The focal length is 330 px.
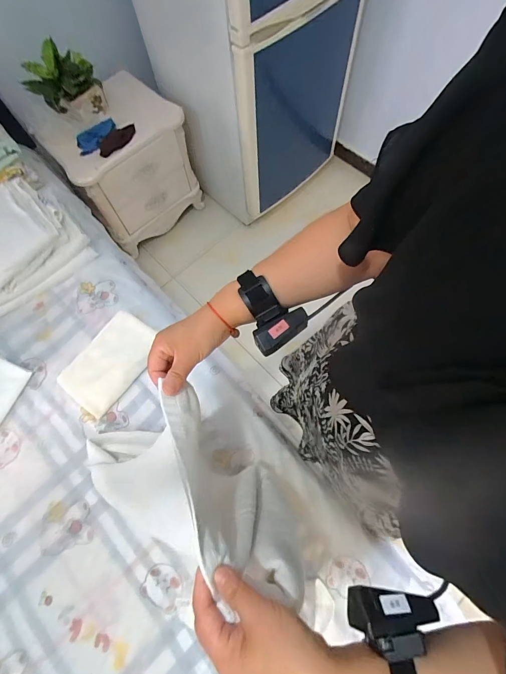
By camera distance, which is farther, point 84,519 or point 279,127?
point 279,127

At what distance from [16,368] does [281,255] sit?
782 mm

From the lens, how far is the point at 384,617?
0.262m

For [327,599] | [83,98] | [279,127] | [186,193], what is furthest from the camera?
[186,193]

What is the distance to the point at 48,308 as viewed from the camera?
3.109ft

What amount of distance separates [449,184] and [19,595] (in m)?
1.013

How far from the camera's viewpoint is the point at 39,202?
884 millimetres

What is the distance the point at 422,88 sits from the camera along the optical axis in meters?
1.353

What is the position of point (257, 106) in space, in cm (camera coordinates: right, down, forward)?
(1.6, -79.4, 113.3)

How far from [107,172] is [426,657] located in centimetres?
133.3

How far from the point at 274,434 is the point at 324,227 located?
21.65 inches

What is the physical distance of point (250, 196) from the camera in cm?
169.6

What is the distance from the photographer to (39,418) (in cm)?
78.9

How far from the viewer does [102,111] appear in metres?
1.116

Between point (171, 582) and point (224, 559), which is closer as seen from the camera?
point (224, 559)

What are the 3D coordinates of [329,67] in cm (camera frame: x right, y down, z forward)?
(25.4, -89.4, 109.0)

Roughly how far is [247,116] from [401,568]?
54.75 inches

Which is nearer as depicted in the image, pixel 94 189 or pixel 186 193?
pixel 94 189

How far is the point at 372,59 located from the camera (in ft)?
3.774

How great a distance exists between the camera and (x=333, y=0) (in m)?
0.894

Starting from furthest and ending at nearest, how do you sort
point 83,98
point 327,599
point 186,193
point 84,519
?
point 186,193, point 83,98, point 84,519, point 327,599

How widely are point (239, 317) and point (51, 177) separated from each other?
104.9 cm

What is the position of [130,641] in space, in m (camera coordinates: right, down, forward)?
(-0.242, 0.598, 0.645)
